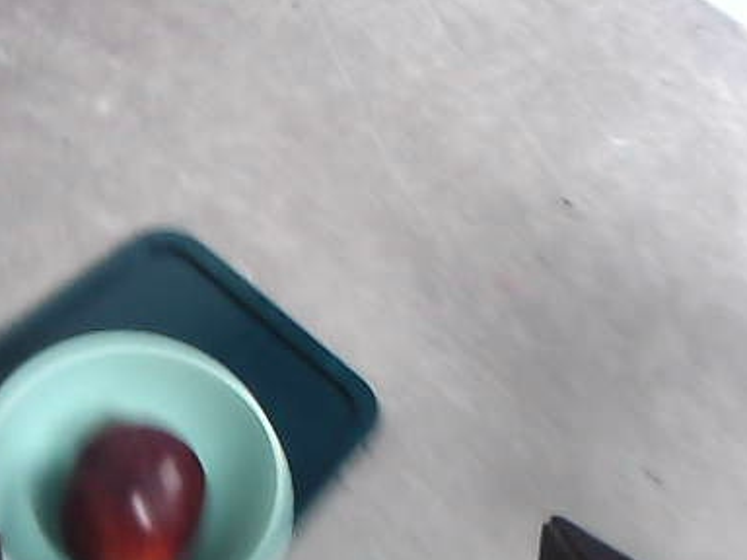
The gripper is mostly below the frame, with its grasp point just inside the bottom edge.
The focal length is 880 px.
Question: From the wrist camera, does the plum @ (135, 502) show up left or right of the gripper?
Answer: Left

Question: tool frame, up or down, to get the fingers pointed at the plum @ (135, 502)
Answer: Down

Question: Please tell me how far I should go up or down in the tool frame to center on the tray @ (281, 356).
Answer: Down 10.1 cm

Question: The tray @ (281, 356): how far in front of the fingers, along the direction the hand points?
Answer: 32.4 cm

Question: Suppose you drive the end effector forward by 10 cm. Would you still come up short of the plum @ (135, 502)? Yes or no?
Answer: Yes

